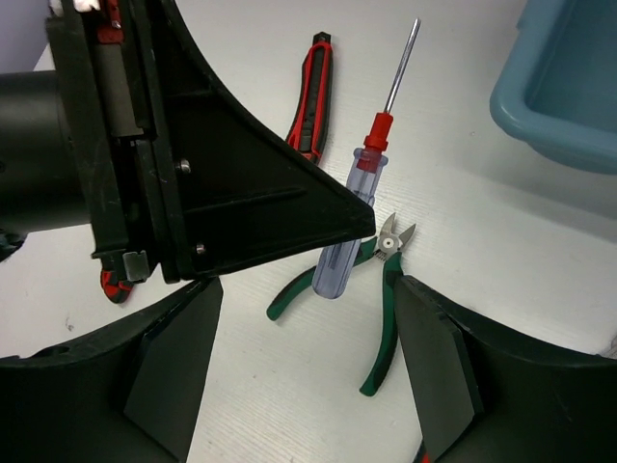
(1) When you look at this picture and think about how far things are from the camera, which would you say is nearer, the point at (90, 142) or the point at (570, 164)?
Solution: The point at (90, 142)
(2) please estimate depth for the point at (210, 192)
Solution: 0.136 m
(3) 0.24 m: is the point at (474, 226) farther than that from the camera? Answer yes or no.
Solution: Yes
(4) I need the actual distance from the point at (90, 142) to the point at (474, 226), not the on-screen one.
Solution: 0.301 m
